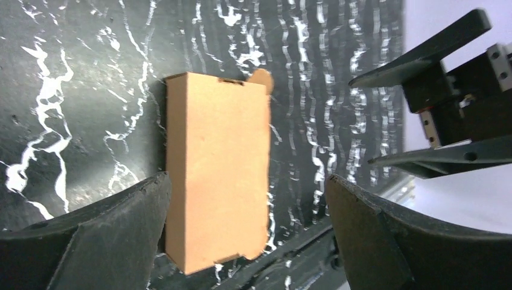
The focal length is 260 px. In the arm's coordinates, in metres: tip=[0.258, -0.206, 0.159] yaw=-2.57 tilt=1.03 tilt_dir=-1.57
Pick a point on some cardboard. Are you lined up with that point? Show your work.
Cardboard: pixel (217, 107)
Where the gripper would land if lowered vertically: (151, 157)
Gap right in the picture ≈ 0.042 m
Gap up in the picture ≈ 0.048 m
Picture right, in the arm's axes = (cos(yaw), sin(yaw)) = (cos(-2.57), sin(-2.57)) = (-0.841, -0.541)
Picture up, in the arm's axes = (-sin(yaw), cos(yaw)) = (0.541, -0.841)
Move = gap right · picture right + gap up · picture up = 0.042 · (-0.841, -0.541) + 0.048 · (0.541, -0.841) = (-0.009, -0.063) m
Goal = tip + move = (0.258, -0.206) + (-0.009, -0.063) = (0.249, -0.269) m
Length of the move = √((-0.009)² + (-0.063)²) = 0.064 m
Lined up (within 0.02 m)? 0.064 ≥ 0.02, so no
